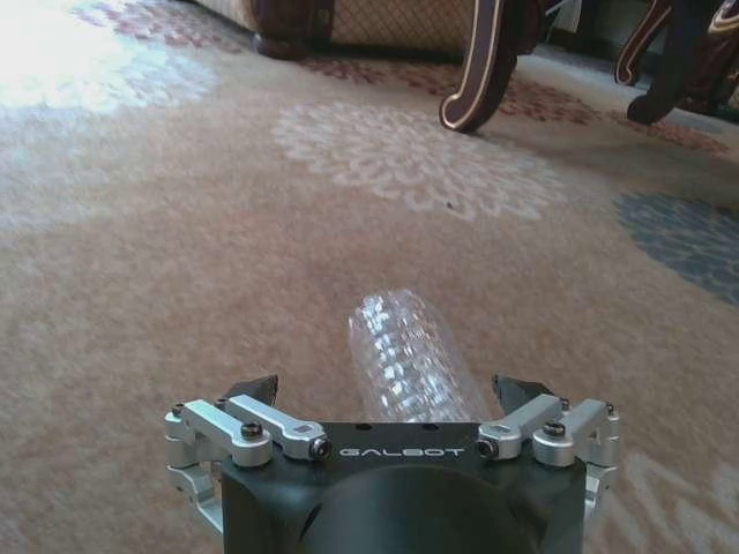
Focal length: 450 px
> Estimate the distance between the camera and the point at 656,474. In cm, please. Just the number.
27.2
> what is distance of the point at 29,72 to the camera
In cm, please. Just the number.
68.2
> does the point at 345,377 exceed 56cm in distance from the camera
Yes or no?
no
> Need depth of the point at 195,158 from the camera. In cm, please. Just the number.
52.9
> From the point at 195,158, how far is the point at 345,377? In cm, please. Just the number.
36.4
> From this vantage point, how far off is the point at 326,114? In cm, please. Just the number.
75.9
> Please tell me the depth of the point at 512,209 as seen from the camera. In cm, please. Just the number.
56.7
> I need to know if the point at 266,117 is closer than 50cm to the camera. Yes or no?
no
